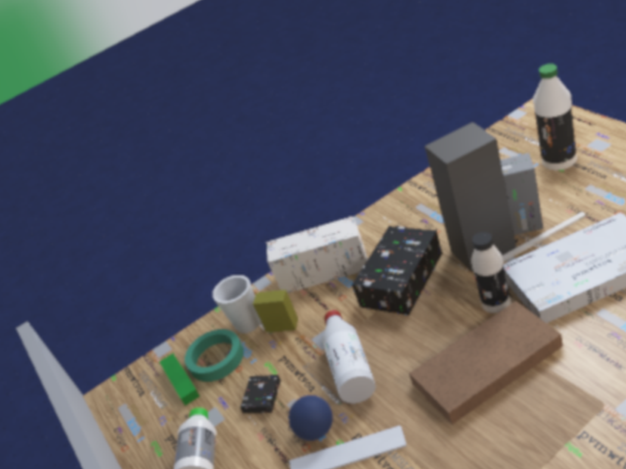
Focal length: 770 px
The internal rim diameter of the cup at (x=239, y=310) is 60 millimeters.
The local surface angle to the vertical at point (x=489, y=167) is 0 deg.
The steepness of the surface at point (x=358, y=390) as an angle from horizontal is 90 deg.
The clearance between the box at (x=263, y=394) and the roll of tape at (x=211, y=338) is 51 millimeters.
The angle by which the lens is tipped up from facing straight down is 54 deg.
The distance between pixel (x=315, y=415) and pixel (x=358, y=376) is 88 millimeters.
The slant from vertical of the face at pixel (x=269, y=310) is 1 deg.
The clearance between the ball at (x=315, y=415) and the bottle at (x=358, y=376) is 23 millimeters.
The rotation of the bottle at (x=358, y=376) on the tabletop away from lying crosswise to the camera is 78 deg.
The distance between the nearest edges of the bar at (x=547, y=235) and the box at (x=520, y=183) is 15 millimeters.
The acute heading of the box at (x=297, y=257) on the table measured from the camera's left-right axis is 5 deg.
